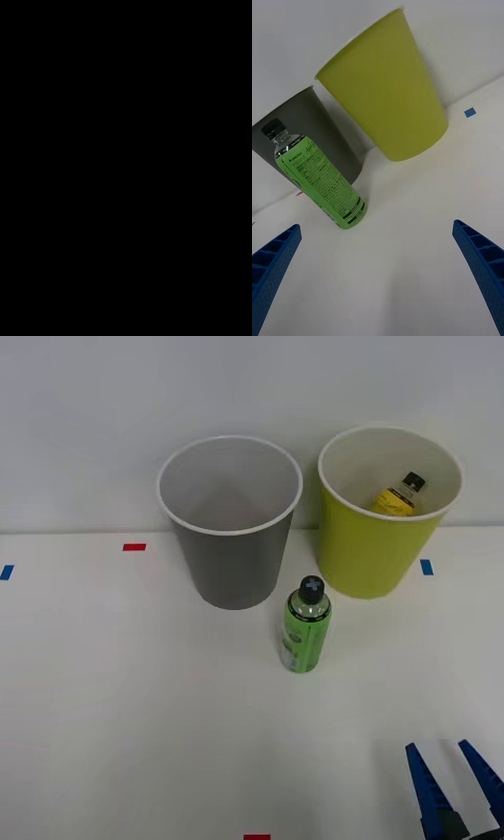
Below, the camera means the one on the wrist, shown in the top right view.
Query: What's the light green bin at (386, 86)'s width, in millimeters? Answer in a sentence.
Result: The physical width of the light green bin at (386, 86) comes out to 235mm.
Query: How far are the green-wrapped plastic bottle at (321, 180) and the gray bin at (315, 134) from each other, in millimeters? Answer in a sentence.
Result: distance from the green-wrapped plastic bottle at (321, 180) to the gray bin at (315, 134) is roughly 162mm
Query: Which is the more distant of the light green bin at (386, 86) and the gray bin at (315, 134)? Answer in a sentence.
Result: For the light green bin at (386, 86) versus the gray bin at (315, 134), the deeper object is the gray bin.
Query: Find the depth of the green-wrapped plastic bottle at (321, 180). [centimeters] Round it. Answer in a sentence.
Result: The green-wrapped plastic bottle at (321, 180) appears at a camera distance of 31cm.
